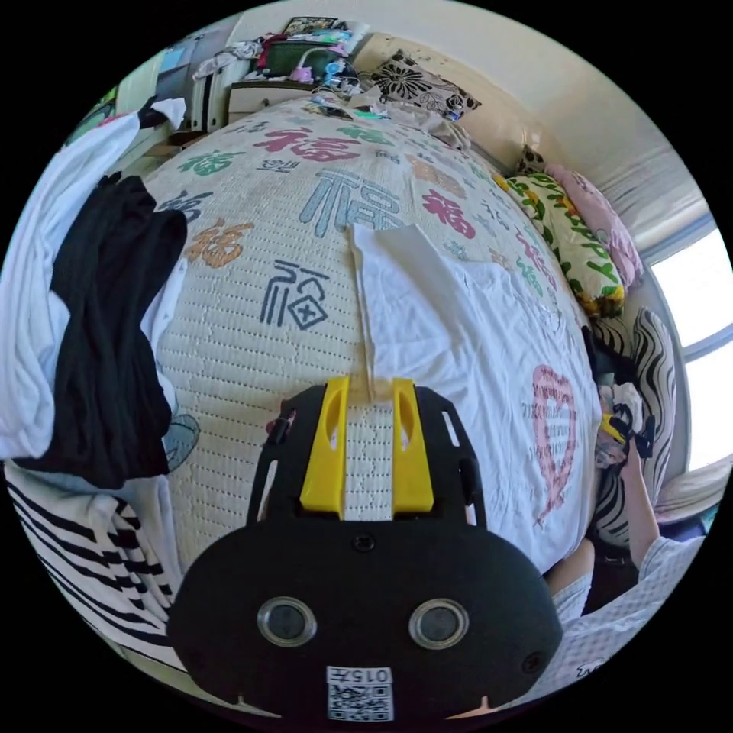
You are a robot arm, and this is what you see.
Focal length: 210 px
Please identify which of the surface at (303, 492) and the surface at (263, 289) is nearest the camera.
surface at (303, 492)
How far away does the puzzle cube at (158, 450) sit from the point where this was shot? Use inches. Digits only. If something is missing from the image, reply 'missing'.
missing
Is there a bed in view? (yes/no)
yes
